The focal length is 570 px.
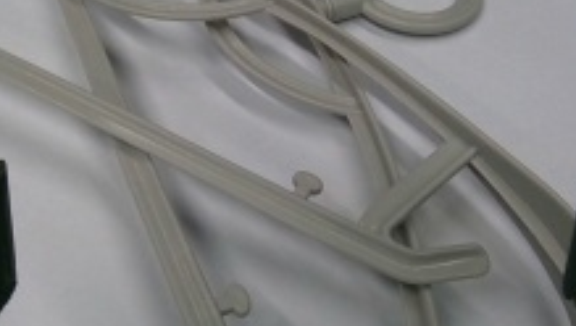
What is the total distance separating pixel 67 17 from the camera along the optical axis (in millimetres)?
264

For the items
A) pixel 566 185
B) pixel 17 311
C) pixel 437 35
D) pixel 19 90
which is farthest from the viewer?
pixel 437 35

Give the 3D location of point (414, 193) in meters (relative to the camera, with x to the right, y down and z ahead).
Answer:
(0.044, 0.011, 0.212)

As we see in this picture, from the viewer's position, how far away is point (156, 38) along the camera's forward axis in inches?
10.31

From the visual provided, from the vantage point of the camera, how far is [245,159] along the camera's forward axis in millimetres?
225

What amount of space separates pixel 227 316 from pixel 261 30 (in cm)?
13.7

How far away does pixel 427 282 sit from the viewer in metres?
0.194

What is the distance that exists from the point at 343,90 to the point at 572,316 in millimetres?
114

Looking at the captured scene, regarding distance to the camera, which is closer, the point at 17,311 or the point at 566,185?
the point at 17,311

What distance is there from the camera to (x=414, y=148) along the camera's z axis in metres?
0.229

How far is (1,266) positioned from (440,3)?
0.810 ft

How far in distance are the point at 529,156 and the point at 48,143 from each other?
19.0 cm

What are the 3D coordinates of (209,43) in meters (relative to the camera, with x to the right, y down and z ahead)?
(-0.037, -0.056, 0.261)

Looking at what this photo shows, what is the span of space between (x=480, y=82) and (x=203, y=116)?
0.118 metres

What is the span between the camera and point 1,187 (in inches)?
3.21

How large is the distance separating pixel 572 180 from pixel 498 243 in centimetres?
4.2

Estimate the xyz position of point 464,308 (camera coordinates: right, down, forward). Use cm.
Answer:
(5.6, 4.7, 19.3)

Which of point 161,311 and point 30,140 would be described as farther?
point 30,140

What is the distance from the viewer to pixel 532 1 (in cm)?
28.1

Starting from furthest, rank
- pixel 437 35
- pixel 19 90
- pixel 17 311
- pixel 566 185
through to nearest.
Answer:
1. pixel 437 35
2. pixel 19 90
3. pixel 566 185
4. pixel 17 311

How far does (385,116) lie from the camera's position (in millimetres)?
239

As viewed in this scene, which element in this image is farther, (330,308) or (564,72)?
(564,72)

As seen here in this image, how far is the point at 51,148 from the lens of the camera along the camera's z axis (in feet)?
0.738
